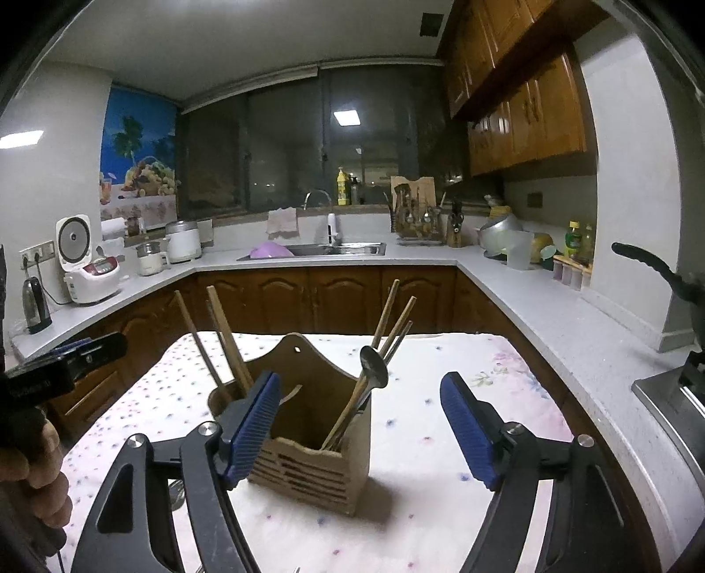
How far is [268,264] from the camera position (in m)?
1.309

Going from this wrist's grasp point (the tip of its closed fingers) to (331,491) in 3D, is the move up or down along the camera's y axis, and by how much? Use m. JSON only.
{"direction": "down", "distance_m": 0.144}

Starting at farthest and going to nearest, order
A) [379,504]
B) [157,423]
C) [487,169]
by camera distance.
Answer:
[487,169] → [157,423] → [379,504]

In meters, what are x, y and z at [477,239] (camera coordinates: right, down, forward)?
(0.785, -0.414, 1.625)

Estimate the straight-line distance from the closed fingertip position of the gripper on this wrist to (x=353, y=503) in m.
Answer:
0.191

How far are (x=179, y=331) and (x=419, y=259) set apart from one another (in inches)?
51.16

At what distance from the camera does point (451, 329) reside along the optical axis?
4.340ft

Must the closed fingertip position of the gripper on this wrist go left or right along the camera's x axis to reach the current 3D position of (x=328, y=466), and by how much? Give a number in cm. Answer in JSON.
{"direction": "left", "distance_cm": 2.6}

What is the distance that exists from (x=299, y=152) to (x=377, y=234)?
2.887 ft

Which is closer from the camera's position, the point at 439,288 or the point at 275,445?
the point at 275,445

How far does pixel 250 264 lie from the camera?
1318 mm

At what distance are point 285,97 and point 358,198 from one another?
3.555 feet

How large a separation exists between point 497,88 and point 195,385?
5.261 feet

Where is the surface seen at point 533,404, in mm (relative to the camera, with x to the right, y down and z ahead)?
(285, 165, 351)

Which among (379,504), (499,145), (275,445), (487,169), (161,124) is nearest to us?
(275,445)

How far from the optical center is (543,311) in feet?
1.913

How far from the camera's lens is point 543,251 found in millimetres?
1009

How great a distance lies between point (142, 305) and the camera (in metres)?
0.975

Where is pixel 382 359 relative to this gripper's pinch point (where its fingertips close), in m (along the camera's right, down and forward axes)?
(0.017, 0.005, 0.067)

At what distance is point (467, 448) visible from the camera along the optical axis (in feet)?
0.259

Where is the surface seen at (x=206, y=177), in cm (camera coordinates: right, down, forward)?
(-128.3, -106.1, 187.2)

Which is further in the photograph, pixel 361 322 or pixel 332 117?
pixel 332 117

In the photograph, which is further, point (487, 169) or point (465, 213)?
point (465, 213)

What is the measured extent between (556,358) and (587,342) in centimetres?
12.2

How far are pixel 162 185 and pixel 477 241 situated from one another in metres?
2.466

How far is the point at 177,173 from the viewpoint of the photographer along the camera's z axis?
1808 mm

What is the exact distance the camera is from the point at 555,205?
3.448 ft
